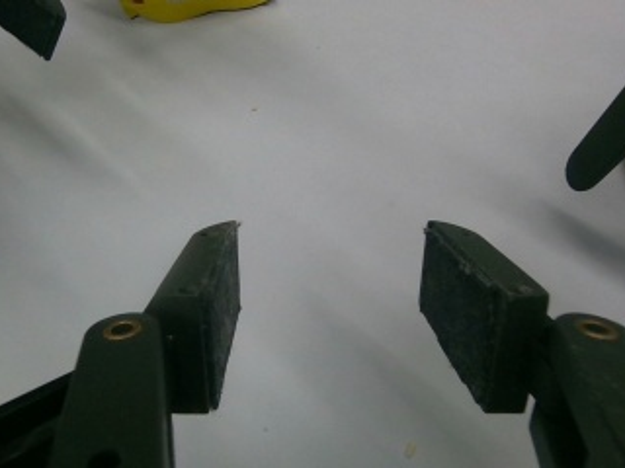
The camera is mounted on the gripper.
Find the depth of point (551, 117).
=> It's 19.5 cm away.
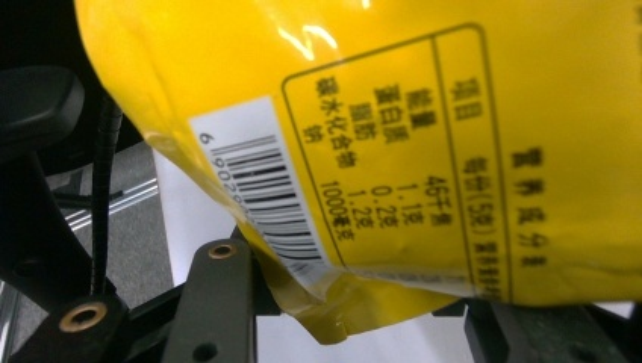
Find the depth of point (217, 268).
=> It's 7.3 cm away.
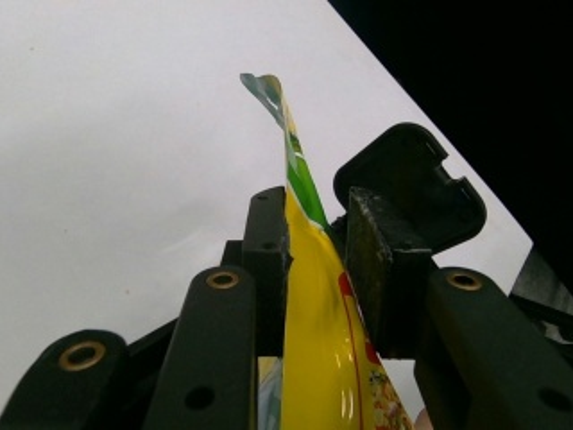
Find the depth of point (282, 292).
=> It's 8.2 cm away.
